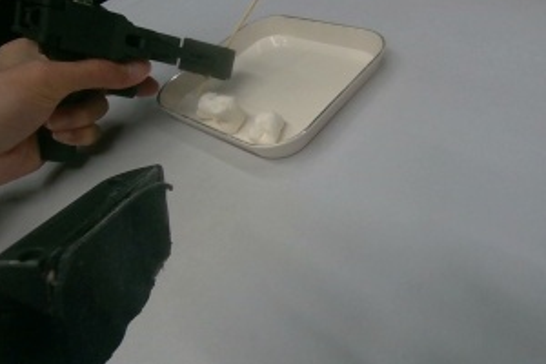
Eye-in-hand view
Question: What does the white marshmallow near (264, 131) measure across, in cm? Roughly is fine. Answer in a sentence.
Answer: The white marshmallow near (264, 131) measures 2 centimeters across.

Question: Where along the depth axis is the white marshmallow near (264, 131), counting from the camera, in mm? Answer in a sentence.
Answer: The depth of the white marshmallow near (264, 131) is 271 millimeters.

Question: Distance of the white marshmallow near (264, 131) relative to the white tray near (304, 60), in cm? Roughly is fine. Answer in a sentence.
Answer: Taking depth into account, the white tray near (304, 60) and the white marshmallow near (264, 131) are 10 centimeters apart.

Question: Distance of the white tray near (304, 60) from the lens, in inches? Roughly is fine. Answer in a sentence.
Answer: The white tray near (304, 60) lies at roughly 14 inches from the camera.

